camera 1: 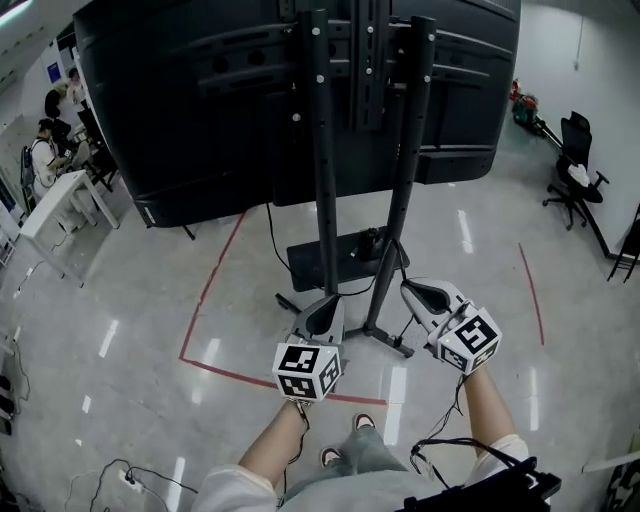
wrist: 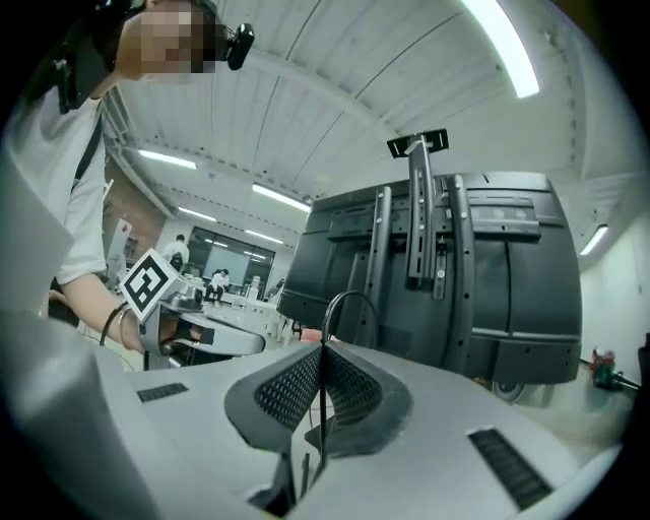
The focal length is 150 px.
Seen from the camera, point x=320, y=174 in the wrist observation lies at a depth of two hundred twenty-one centimetres.
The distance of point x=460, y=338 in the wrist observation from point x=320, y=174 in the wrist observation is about two hundred fifty-six centimetres.
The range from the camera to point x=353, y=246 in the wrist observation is fifty-eight centimetres.
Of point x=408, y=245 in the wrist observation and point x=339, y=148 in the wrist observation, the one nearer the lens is point x=408, y=245 in the wrist observation.
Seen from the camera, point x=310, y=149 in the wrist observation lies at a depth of one hundred seventy-six centimetres.
